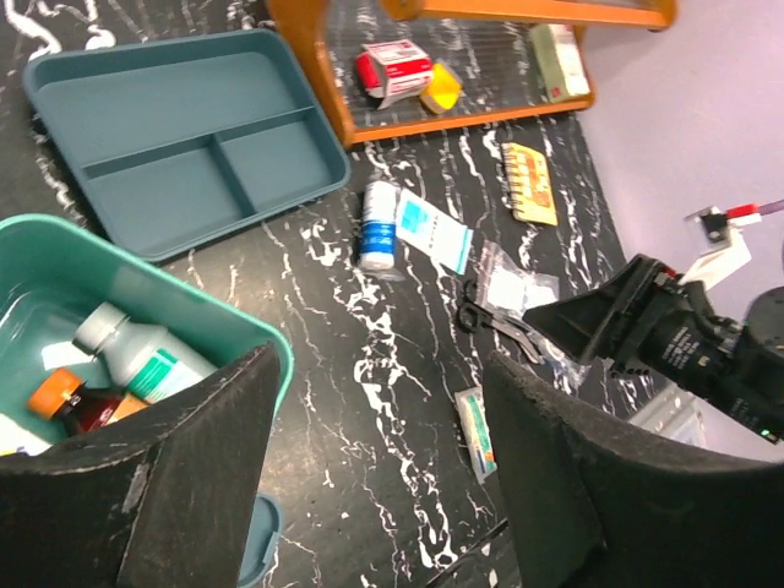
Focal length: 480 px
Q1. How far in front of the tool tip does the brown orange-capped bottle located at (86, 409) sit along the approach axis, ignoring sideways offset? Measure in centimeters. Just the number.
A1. 4.8

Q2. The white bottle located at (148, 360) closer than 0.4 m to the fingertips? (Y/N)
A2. Y

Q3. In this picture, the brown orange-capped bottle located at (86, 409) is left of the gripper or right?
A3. left

